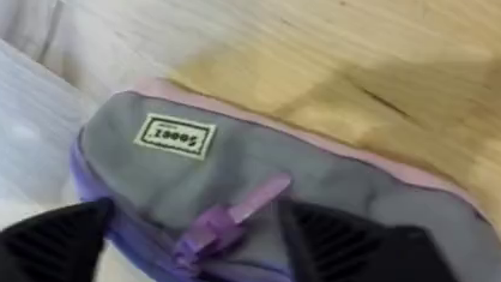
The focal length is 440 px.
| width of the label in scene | 0.7 inches |
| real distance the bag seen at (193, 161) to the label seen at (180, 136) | 0.7 inches |
